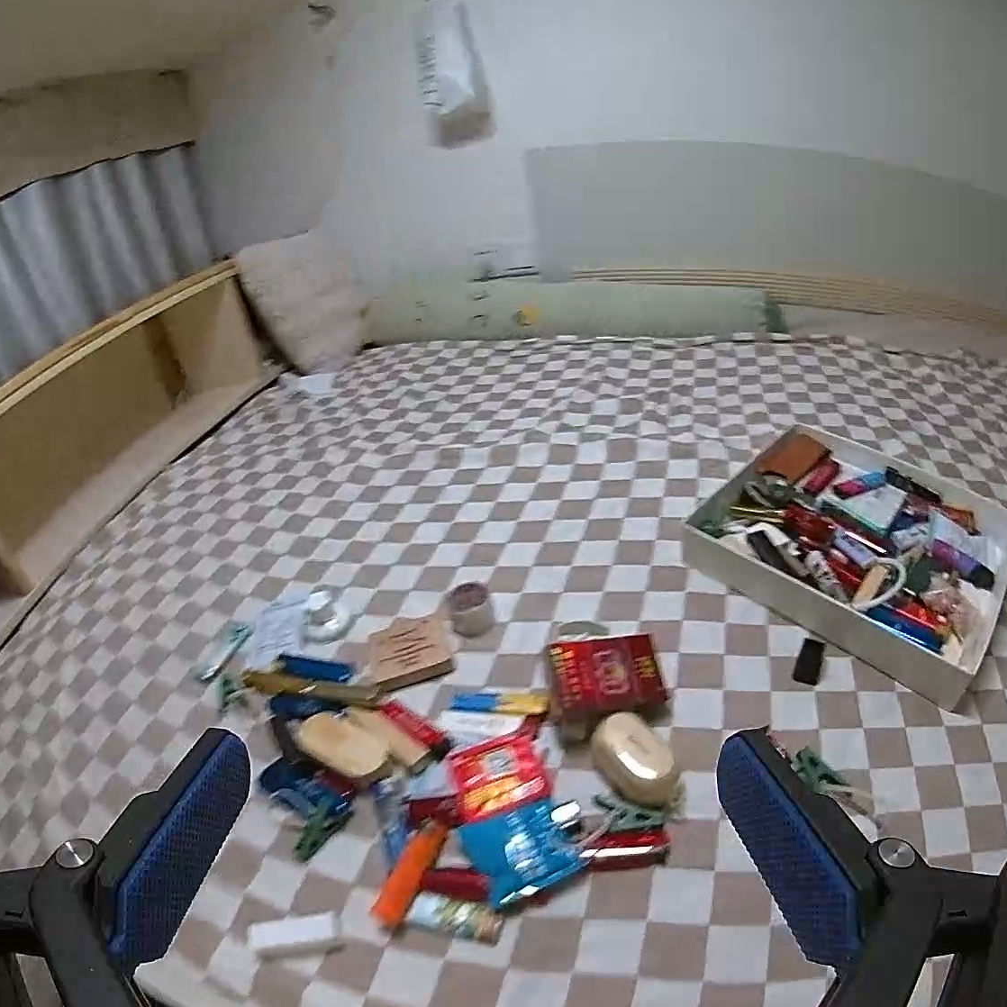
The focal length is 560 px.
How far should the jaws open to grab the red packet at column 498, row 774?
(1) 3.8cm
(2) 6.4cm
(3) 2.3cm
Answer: 2
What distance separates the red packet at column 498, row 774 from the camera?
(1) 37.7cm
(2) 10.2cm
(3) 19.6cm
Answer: 1
